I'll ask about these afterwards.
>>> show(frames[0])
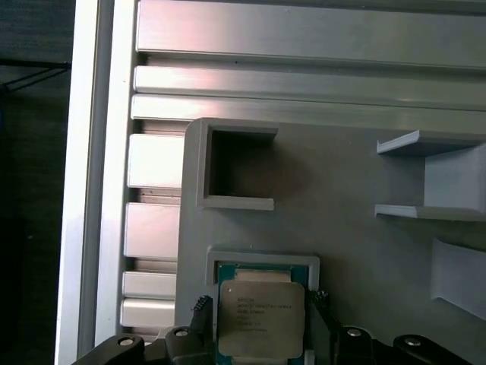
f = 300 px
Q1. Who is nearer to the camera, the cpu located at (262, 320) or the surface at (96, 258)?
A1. cpu located at (262, 320)

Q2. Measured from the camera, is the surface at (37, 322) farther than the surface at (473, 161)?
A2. yep

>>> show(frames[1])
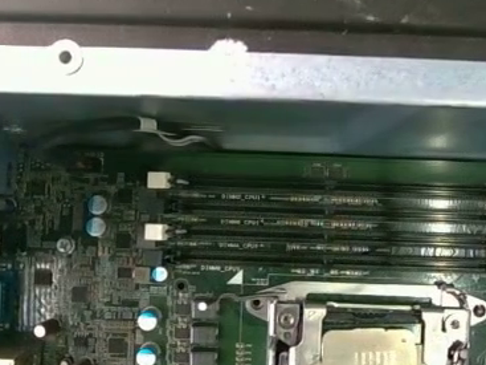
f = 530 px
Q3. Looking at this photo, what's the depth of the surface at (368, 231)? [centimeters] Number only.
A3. 22.2

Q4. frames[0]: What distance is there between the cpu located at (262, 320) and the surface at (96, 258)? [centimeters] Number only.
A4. 10.2

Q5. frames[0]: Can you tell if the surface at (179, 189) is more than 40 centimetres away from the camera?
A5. nope

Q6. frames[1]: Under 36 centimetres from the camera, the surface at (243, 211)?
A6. yep

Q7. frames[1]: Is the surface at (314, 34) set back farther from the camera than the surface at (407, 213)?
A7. nope

